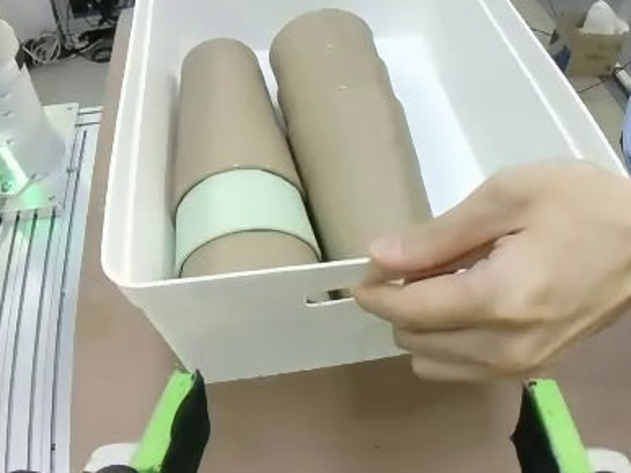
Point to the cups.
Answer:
[351, 134]

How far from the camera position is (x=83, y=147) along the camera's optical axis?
89.9 cm

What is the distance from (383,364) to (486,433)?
0.115 metres

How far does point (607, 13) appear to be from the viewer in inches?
83.59

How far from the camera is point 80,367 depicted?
523 mm

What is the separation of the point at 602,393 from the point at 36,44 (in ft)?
8.006

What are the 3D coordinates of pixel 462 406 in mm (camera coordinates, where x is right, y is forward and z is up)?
(134, 507, -157)

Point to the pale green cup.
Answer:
[243, 219]

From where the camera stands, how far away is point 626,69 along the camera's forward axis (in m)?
2.328

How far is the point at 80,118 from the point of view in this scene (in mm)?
945

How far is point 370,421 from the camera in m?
0.500

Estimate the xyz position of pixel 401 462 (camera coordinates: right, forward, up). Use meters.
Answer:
(0.074, 0.477, -0.197)

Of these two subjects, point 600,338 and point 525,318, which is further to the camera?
point 600,338

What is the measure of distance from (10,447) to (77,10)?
7.109ft

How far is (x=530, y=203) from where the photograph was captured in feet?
0.684

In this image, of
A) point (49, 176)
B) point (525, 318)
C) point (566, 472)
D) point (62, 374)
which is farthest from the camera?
point (49, 176)

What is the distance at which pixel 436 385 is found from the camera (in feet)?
1.703

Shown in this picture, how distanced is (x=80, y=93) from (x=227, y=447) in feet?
6.382

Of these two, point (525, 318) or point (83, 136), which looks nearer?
point (525, 318)
